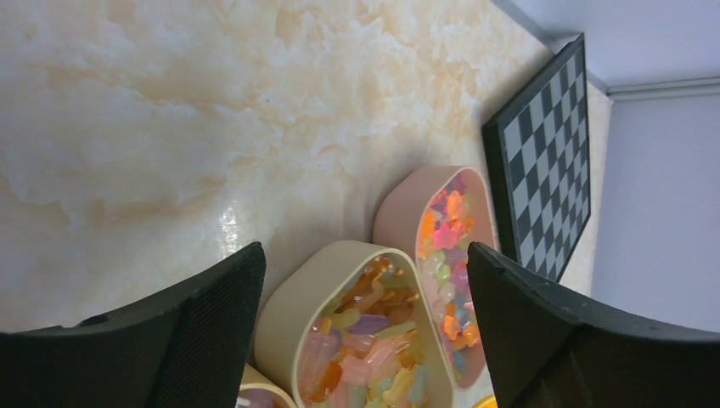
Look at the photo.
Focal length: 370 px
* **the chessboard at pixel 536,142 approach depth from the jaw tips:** 9.7 inches
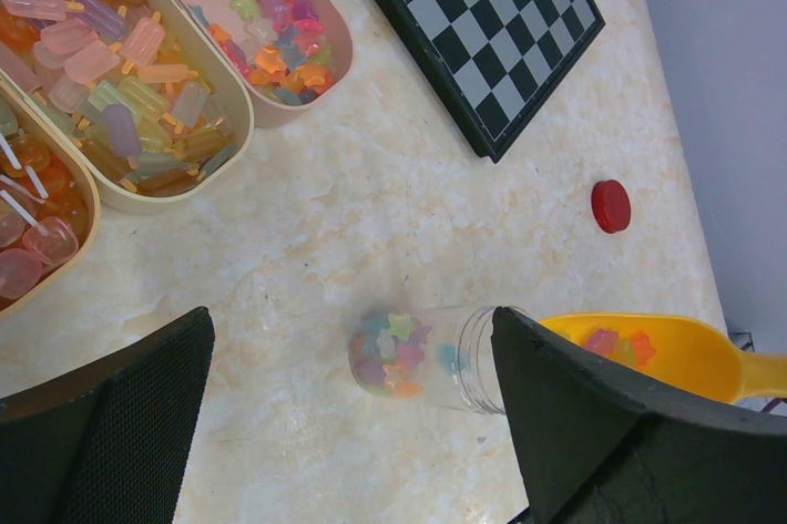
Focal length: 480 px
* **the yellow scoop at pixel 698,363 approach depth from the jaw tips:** 1.7 inches
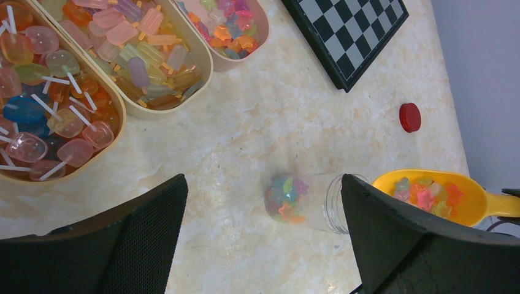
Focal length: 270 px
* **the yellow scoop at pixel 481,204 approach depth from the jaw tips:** 1.8 inches
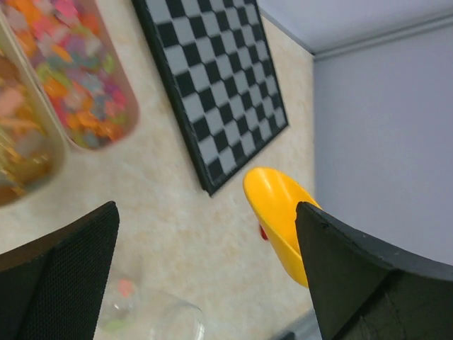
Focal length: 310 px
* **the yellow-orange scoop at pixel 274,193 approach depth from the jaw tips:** 2.2 inches
